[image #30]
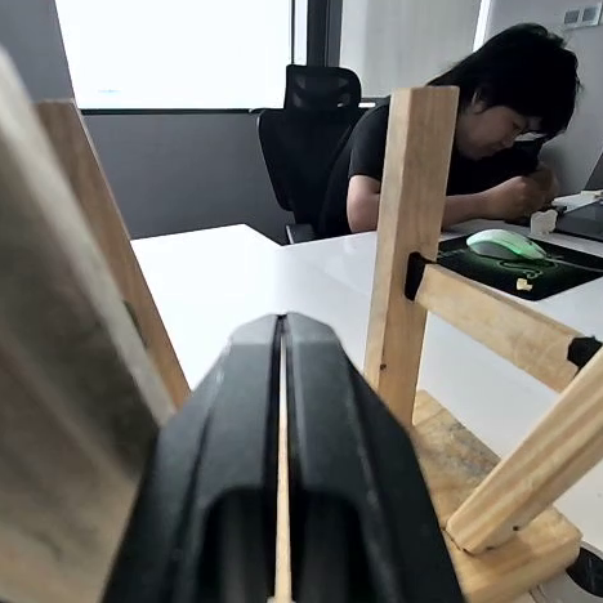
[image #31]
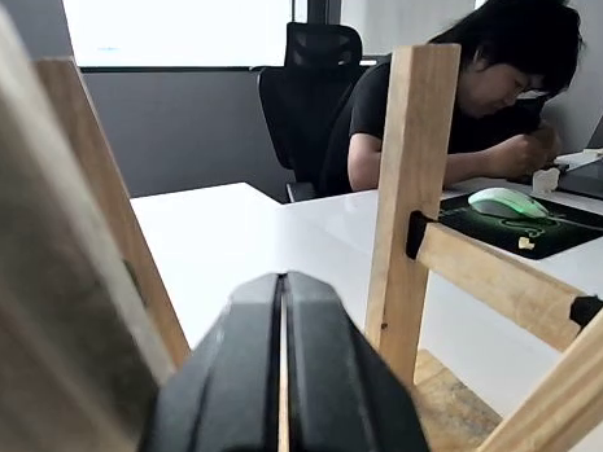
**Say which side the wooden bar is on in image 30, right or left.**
right

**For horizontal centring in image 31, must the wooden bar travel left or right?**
left

